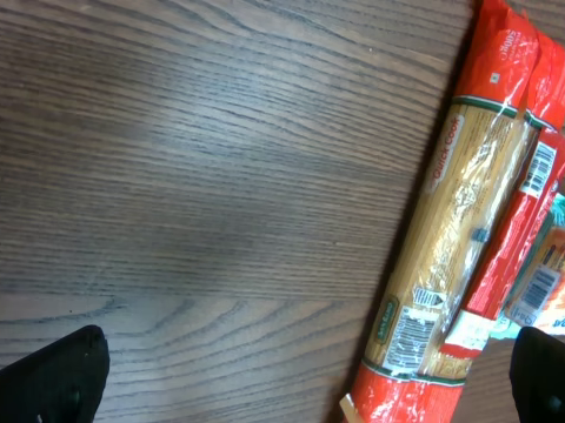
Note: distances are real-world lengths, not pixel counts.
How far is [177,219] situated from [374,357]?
15.7 centimetres

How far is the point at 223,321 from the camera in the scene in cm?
23.0

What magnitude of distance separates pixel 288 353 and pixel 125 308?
0.346ft

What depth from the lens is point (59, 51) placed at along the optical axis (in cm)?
17.5

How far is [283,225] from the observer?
0.23 metres

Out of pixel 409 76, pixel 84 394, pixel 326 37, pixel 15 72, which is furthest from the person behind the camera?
pixel 409 76

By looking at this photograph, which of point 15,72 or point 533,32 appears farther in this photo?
point 533,32

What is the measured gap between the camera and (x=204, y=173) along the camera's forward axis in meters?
0.21

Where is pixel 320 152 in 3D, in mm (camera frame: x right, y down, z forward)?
(23, -35, 224)

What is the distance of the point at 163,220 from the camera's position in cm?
20.6

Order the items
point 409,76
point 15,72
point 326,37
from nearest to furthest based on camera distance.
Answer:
point 15,72
point 326,37
point 409,76

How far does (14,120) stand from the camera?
176mm

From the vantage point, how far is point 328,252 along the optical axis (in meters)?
0.24

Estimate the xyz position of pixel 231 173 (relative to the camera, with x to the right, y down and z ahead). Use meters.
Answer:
(-0.028, -0.021, 0.211)

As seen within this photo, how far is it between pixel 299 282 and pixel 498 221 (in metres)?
0.13

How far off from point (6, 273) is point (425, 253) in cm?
22.7

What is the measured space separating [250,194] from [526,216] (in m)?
0.17

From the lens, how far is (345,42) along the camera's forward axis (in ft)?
0.70

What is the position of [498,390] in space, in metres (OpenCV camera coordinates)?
(0.195, 0.162, 0.331)

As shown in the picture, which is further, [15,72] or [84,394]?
[15,72]

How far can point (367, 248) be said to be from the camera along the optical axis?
250 millimetres

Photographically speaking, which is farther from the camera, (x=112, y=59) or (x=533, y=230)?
(x=533, y=230)
